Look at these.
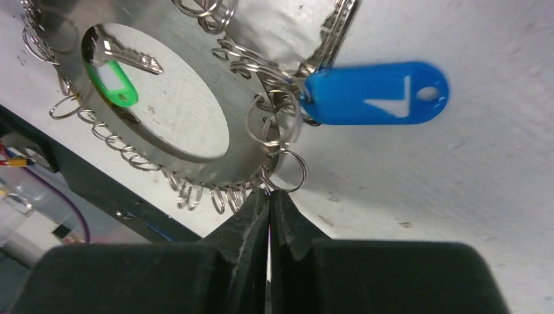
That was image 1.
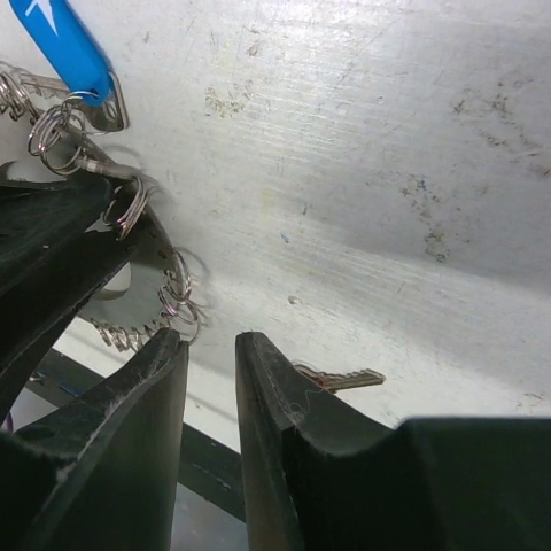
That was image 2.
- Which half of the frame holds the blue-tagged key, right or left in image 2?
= left
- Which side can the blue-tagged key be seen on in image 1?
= right
